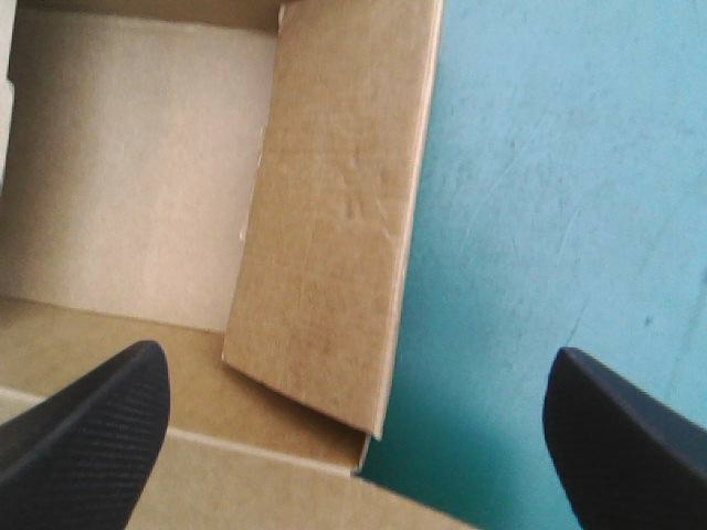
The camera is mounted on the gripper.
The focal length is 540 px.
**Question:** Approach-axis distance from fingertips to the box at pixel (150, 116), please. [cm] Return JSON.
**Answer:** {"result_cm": 21.8}

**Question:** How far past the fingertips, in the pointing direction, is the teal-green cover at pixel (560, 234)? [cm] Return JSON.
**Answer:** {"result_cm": 16.8}

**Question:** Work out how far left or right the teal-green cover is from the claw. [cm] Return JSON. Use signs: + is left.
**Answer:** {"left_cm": -10.8}

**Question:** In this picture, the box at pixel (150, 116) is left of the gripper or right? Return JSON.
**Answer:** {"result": "left"}

